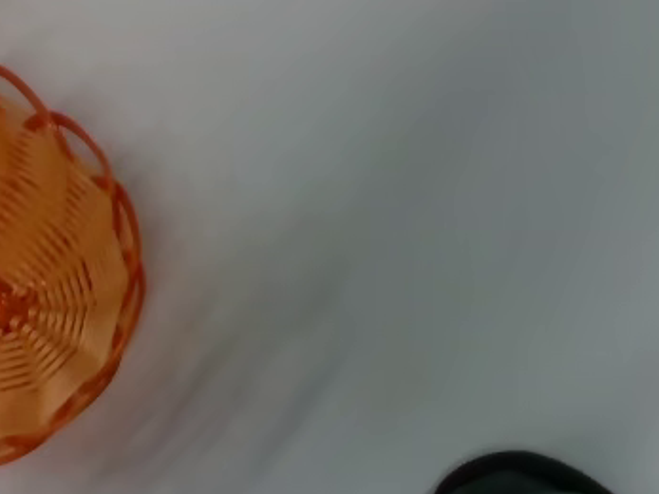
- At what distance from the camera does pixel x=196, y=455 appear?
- 329 mm
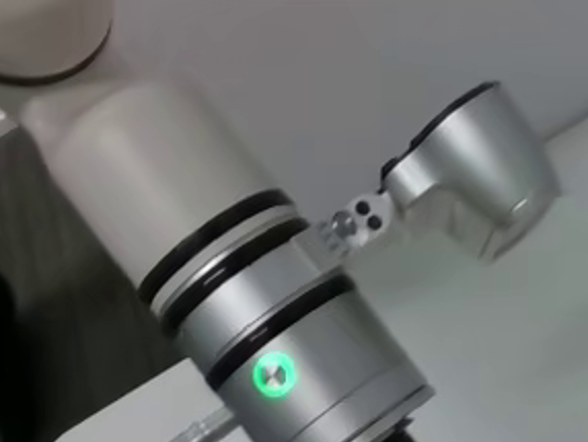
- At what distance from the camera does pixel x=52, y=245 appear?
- 2092 mm
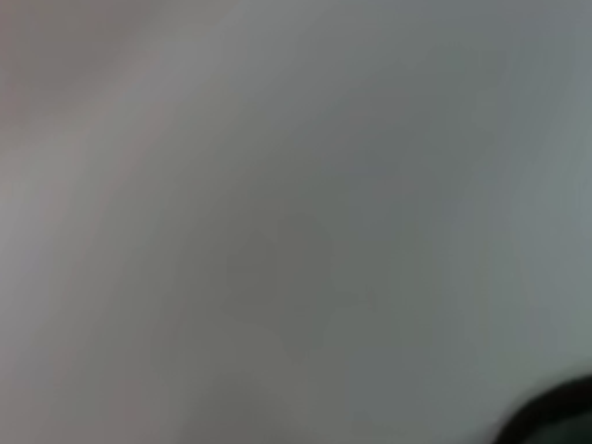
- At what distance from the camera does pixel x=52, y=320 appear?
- 210 mm
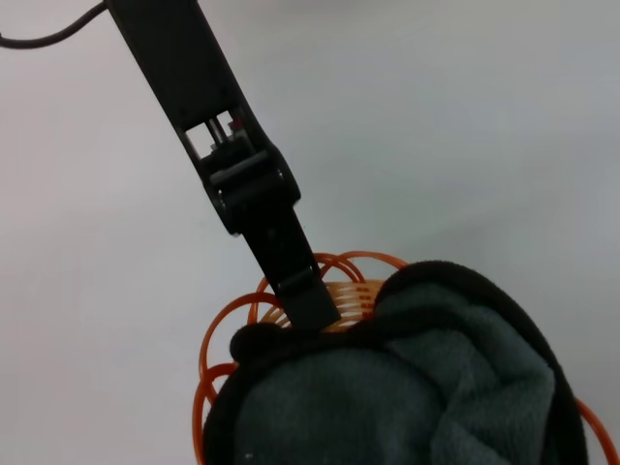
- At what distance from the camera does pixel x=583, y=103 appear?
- 366 mm
